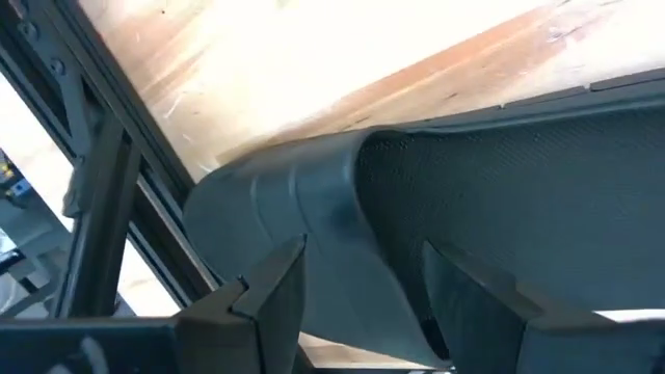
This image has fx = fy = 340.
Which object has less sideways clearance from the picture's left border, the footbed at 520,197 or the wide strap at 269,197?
The wide strap
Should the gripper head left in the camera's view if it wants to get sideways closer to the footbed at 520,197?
No
